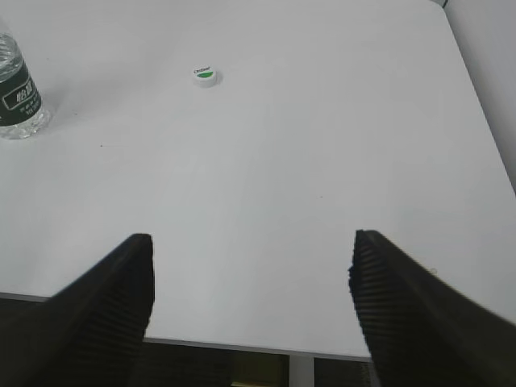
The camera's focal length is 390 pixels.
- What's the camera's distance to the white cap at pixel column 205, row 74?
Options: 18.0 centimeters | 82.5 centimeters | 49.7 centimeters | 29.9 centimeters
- 49.7 centimeters
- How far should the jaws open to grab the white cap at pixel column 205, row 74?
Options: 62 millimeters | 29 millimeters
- 29 millimeters
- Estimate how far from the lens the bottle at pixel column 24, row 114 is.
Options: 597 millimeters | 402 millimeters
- 402 millimeters
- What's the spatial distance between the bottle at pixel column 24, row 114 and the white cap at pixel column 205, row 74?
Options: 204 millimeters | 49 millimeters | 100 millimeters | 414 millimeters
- 204 millimeters
